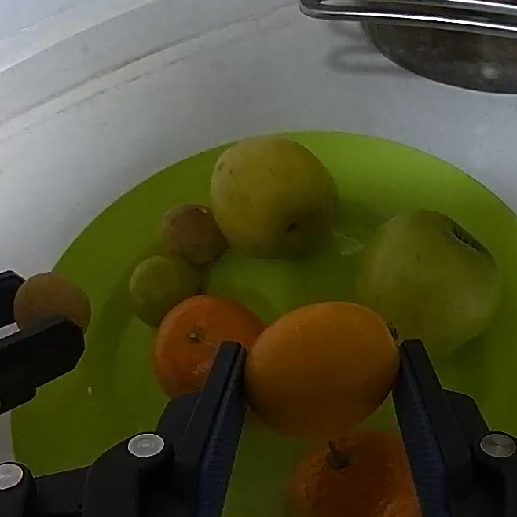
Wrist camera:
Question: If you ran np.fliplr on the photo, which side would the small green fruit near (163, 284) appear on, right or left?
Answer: right

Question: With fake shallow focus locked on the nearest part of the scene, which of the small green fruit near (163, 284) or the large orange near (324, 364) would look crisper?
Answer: the large orange

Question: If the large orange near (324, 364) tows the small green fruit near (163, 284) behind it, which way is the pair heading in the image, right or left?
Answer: right

